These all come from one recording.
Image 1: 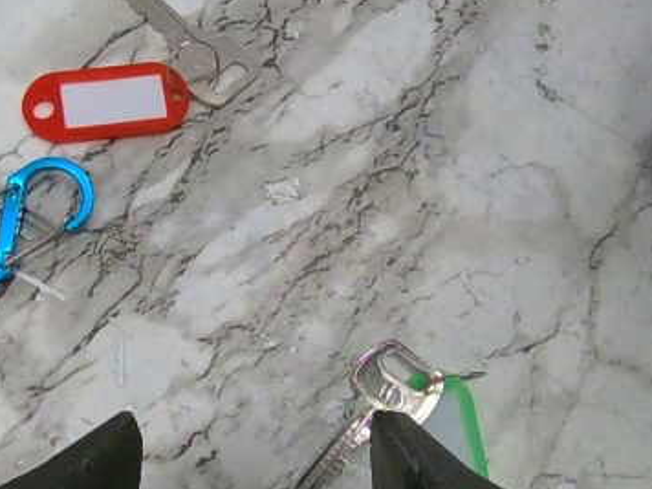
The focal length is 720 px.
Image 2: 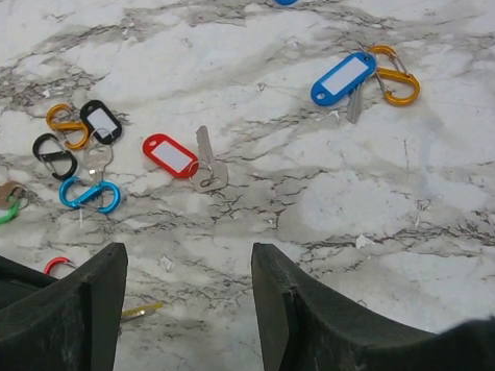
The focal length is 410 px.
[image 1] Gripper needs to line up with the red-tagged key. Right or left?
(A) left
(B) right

A

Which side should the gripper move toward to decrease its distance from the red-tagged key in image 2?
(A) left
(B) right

A

